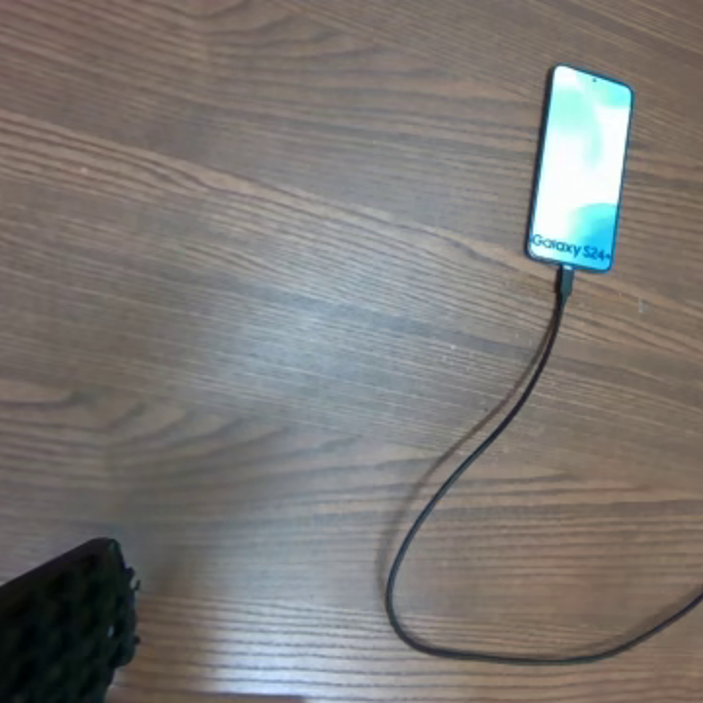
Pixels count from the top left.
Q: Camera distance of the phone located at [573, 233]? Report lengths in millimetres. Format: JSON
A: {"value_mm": 499}
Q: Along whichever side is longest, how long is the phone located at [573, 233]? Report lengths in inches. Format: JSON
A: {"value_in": 6.1}
